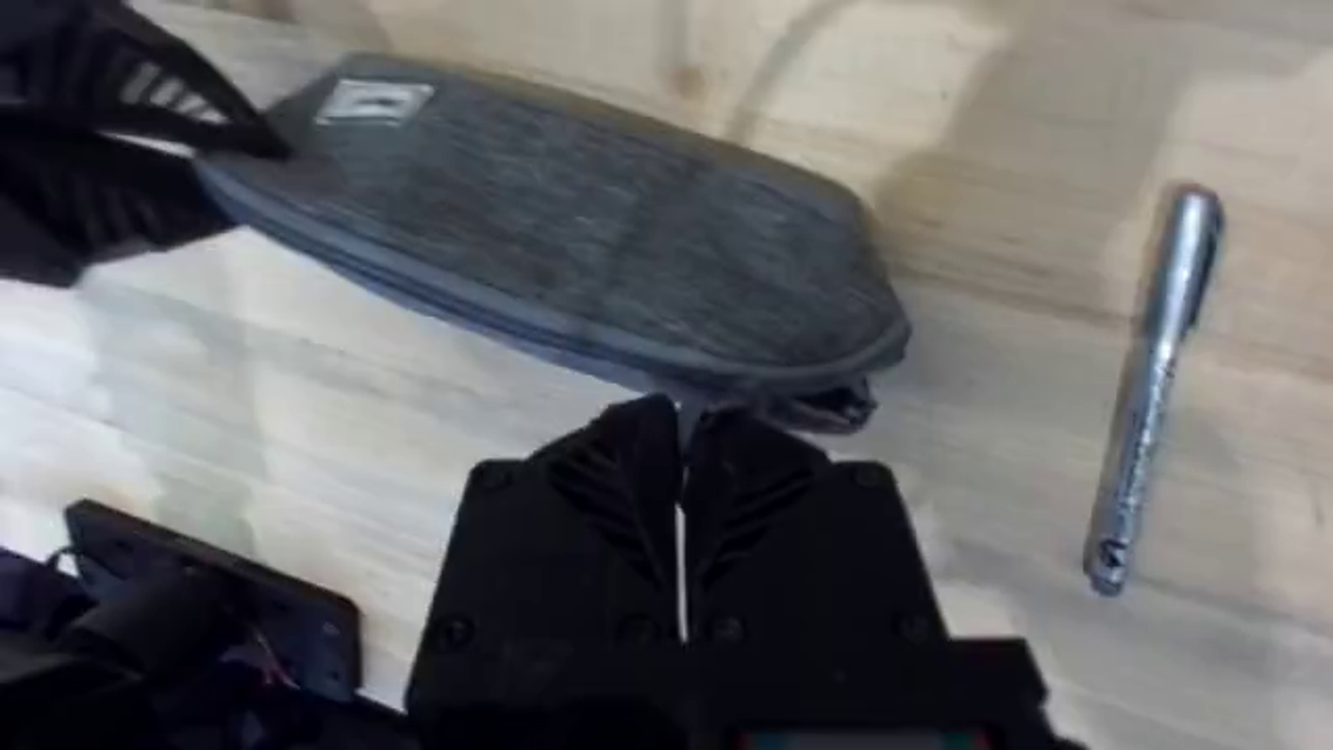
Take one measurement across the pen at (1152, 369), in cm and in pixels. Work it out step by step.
True size ≈ 14.0 cm
Opposite edges: (1093, 588), (1203, 188)
Size in the image = √((1203 - 1093)² + (588 - 188)²) = 415 px
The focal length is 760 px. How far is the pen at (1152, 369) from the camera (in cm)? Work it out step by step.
Depth = focal length · true size / size in the image = 760 · 14.0 / 415 = 25.6 cm
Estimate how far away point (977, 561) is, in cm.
29.3
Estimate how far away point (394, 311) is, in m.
0.338
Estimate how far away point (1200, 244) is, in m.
0.223
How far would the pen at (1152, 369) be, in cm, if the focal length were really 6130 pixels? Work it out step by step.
Depth = focal length · true size / size in the image = 6130 · 14.0 / 415 = 206.8 cm
